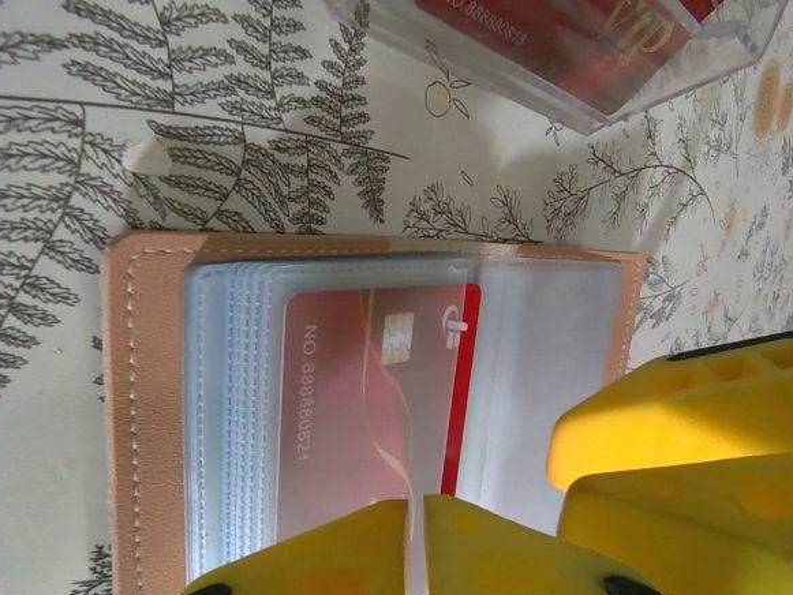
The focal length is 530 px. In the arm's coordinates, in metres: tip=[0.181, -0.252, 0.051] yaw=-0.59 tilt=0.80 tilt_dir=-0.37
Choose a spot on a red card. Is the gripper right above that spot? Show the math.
Red card: at (370, 371)
Going straight down, the gripper lands at: (338, 474)
Offset right in the picture ≈ 0.009 m
Offset up in the picture ≈ 0.021 m
Picture right, in the arm's axes = (cos(yaw), sin(yaw)) = (cos(-0.59), sin(-0.59)) = (0.831, -0.556)
Picture up, in the arm's axes = (-sin(yaw), cos(yaw)) = (0.556, 0.831)
Move = offset right × picture right + offset up × picture up = 0.009 × (0.831, -0.556) + 0.021 × (0.556, 0.831) = (0.019, 0.012) m
Target = tip + move = (0.181, -0.252) + (0.019, 0.012) = (0.200, -0.240) m
Length of the move = √(0.019² + 0.012²) = 0.022 m
Lined up (within 0.02 m)? 0.022 ≥ 0.02, so no
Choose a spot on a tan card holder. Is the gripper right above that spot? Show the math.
Tan card holder: at (146, 265)
Going straight down, the gripper lands at: (338, 474)
Offset right in the picture ≈ -0.028 m
Offset up in the picture ≈ 0.047 m
Picture right, in the arm's axes = (cos(yaw), sin(yaw)) = (cos(-0.59), sin(-0.59)) = (0.831, -0.556)
Picture up, in the arm's axes = (-sin(yaw), cos(yaw)) = (0.556, 0.831)
Move = offset right × picture right + offset up × picture up = -0.028 × (0.831, -0.556) + 0.047 × (0.556, 0.831) = (0.003, 0.055) m
Target = tip + move = (0.181, -0.252) + (0.003, 0.055) = (0.184, -0.197) m
Length of the move = √(0.003² + 0.055²) = 0.055 m
Lined up (within 0.02 m)? 0.055 ≥ 0.02, so no
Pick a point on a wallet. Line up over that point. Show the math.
Wallet: at (300, 381)
Going straight down, the gripper lands at: (338, 474)
Offset right in the picture ≈ -0.007 m
Offset up in the picture ≈ 0.023 m
Picture right, in the arm's axes = (cos(yaw), sin(yaw)) = (cos(-0.59), sin(-0.59)) = (0.831, -0.556)
Picture up, in the arm's axes = (-sin(yaw), cos(yaw)) = (0.556, 0.831)
Move = offset right × picture right + offset up × picture up = -0.007 × (0.831, -0.556) + 0.023 × (0.556, 0.831) = (0.007, 0.023) m
Target = tip + move = (0.181, -0.252) + (0.007, 0.023) = (0.188, -0.229) m
Length of the move = √(0.007² + 0.023²) = 0.024 m
Already lined up (within 0.02 m)? 0.024 ≥ 0.02, so no
